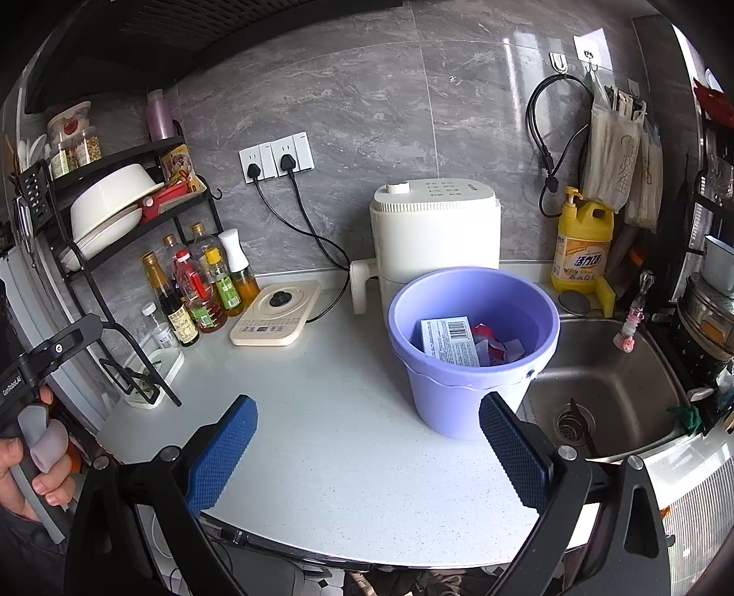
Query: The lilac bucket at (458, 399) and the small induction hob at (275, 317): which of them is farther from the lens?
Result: small induction hob
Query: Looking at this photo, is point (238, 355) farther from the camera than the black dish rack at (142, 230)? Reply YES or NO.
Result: YES
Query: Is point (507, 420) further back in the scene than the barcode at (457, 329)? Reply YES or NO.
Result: NO
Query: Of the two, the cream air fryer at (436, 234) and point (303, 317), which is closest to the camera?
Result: cream air fryer at (436, 234)
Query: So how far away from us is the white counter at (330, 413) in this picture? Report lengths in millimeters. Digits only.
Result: 411
